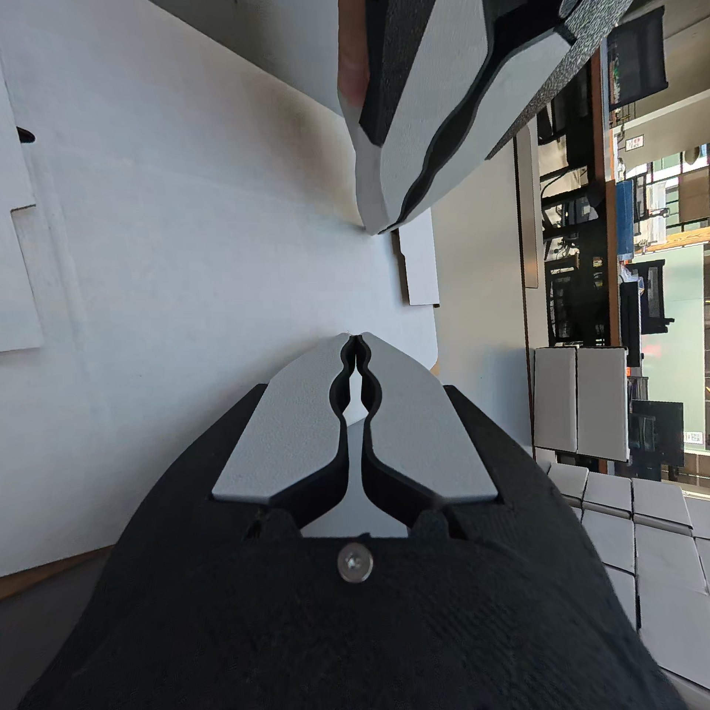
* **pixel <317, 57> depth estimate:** 14.4 cm
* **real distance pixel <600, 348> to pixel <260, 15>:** 50.6 cm
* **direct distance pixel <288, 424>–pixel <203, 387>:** 4.0 cm
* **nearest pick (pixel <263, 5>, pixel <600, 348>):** pixel <263, 5>
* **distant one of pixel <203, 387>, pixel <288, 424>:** pixel <203, 387>
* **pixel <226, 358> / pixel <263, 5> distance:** 14.6 cm
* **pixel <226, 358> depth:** 10.8 cm
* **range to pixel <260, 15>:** 12.1 cm
